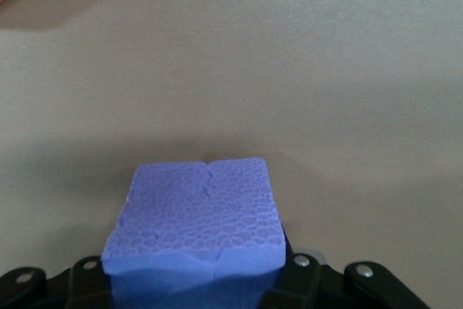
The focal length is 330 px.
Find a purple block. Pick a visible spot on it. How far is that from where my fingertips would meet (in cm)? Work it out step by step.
Where the fingertips would meet: at (204, 227), depth ~ 16.4 cm
Purple block: at (198, 229), depth ~ 11.5 cm
Forward = object depth - fingertip depth = 11.5 - 16.4 = -4.9 cm
Right of the fingertips ~ 0.1 cm
Down from the fingertips ~ -1.7 cm
Total distance = sqrt(forward**2 + right**2 + down**2) = sqrt((-4.9)**2 + 0.1**2 + (-1.7)**2) = 5.2 cm
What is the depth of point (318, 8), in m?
0.172
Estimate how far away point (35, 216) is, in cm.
19.1
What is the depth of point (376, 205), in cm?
18.5
